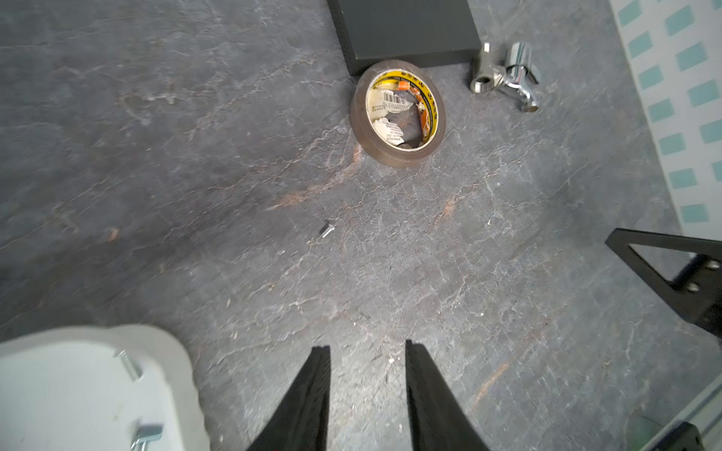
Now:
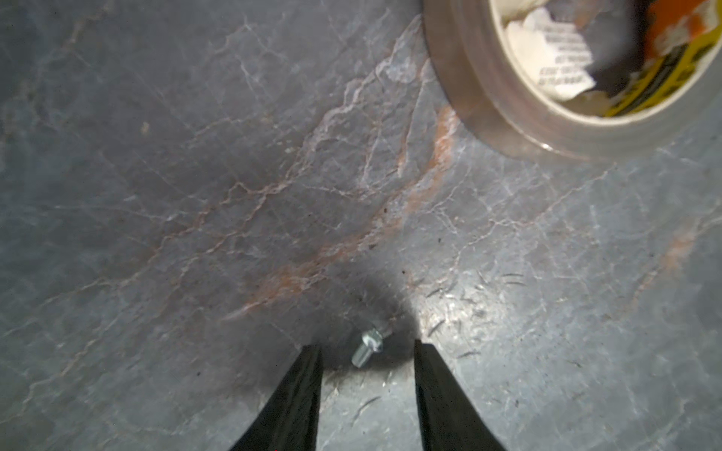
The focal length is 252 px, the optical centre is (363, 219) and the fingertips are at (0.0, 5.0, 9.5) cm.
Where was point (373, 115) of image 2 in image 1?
[331, 142]
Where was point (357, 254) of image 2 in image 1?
[322, 190]
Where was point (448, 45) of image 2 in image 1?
[357, 124]
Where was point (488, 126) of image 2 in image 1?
[372, 151]
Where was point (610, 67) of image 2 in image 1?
[412, 139]
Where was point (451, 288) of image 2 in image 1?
[360, 210]
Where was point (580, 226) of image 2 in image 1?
[409, 192]
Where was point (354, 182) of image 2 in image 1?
[323, 163]
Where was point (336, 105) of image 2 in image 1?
[319, 137]
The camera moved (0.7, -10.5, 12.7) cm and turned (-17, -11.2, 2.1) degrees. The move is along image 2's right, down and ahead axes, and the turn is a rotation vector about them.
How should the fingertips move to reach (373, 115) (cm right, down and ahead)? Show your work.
Match in image 1: (331, 142)
Lens distortion: small, but non-square pixels can throw off triangulation
Depth: about 8.6 cm
Right of the camera: about 0.3 cm
Down from the camera: about -3.3 cm
Offset = (right, down, depth) - fingertips = (0.3, -3.3, 8.6) - (0.0, 5.0, 9.5) = (0.3, -8.3, -0.9) cm
Would the fingertips close on that exact spot? no
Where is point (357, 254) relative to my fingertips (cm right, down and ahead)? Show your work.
Match in image 1: (322, 190)
Lens distortion: small
Corrected for the turn = (322, 190) rotated by (17, 11.2, -2.1) degrees = (368, 111)
Shift in y = 111 - 254 = -143 px
Pixels from centre = 111 - 219 = -108 px
Depth = (focal length * move down - pixels from centre * move ahead) / shift = (252 * (-10.5) - (-108) * 12.7) / (-143) = (-2646 - (-1371.6)) / (-143) = -1274.4 / (-143) = 8.9 cm
Right of the camera = (x - centre x) * depth / focal length = (357 - 363) * 8.9 / 252 = -0.2 cm
Down from the camera = (y - centre y) * depth / focal length = (254 - 219) * 8.9 / 252 = 1.2 cm
Offset = (right, down, depth) - fingertips = (-0.2, 1.2, 8.9) - (0.0, 5.0, 9.5) = (-0.2, -3.8, -0.6) cm
Would the fingertips close on that exact spot? no
